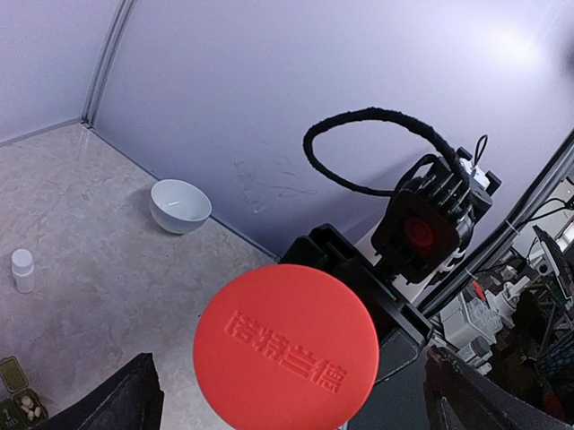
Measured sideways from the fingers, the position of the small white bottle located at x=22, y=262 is 33 centimetres to the left.
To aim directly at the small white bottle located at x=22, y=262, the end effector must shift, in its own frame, down.
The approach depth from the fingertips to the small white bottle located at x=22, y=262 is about 18 centimetres.
